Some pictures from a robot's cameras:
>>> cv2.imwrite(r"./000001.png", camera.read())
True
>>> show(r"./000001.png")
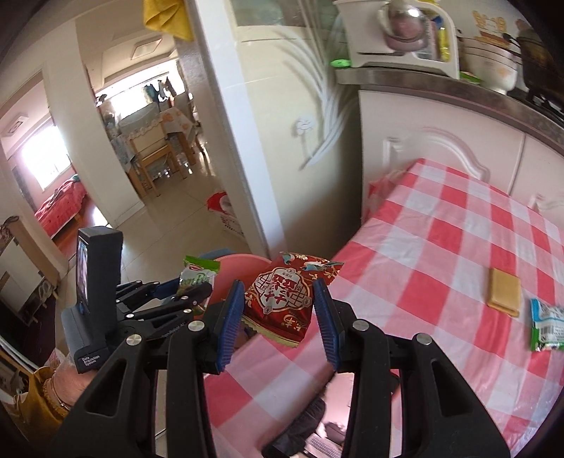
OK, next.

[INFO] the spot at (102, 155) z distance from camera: 1.4 m
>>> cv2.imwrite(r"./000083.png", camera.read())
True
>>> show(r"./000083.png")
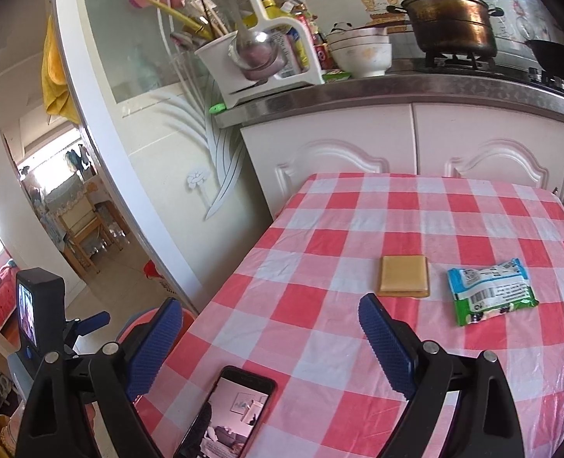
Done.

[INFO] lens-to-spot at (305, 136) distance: 0.5 m
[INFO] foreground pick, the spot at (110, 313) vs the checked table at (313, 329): the checked table at (313, 329)
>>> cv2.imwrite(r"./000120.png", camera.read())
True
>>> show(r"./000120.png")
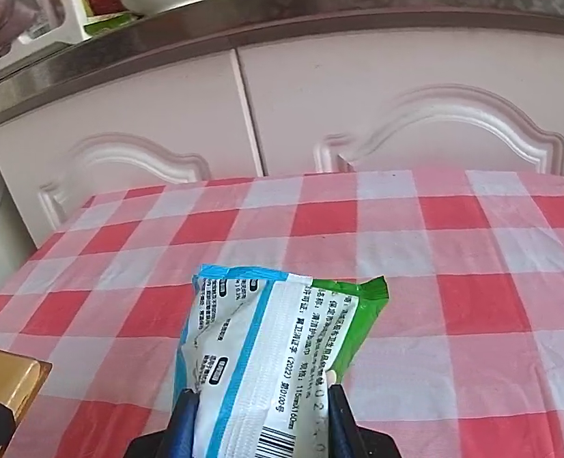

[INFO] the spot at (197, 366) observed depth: 0.1 m
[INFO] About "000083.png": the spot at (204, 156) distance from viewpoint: 0.6 m
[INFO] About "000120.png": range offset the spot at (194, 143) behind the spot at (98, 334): 0.2 m
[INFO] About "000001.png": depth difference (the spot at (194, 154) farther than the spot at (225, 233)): 1.2 m
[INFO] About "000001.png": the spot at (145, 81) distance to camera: 3.4 m
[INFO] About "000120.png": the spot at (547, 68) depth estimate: 0.3 m
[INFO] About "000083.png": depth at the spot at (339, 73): 0.4 m
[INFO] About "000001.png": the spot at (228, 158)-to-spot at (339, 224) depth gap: 0.3 m
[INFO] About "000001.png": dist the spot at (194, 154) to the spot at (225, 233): 1.7 m
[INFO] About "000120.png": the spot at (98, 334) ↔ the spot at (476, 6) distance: 0.4 m
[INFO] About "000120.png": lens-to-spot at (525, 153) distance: 0.4 m
